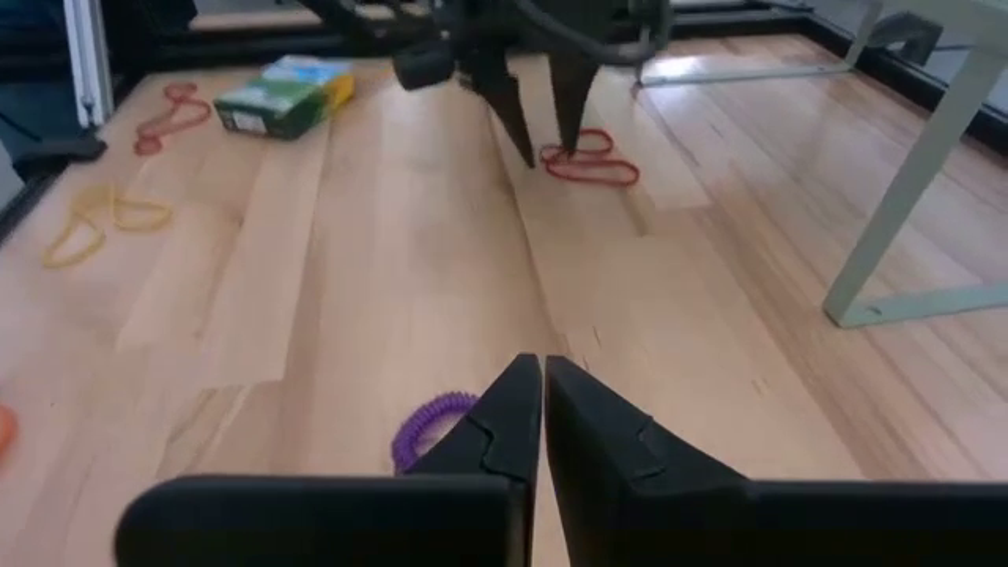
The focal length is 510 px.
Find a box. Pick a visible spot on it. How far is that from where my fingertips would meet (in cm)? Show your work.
Where the fingertips would meet: pixel (549, 374), depth ≈ 10.9 cm
Box: pixel (292, 96), depth ≈ 41.6 cm
Ahead = object depth − fingertip depth = 41.6 − 10.9 = 30.7 cm
Right of the fingertips ≈ -18.1 cm
Down from the fingertips ≈ -17.5 cm
Straight-line distance = √(ahead² + right² + down²) = √(30.7² + (-18.1)² + (-17.5)²) = 39.7 cm
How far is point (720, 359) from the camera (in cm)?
25.6
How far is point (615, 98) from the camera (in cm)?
47.2
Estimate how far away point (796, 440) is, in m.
0.224
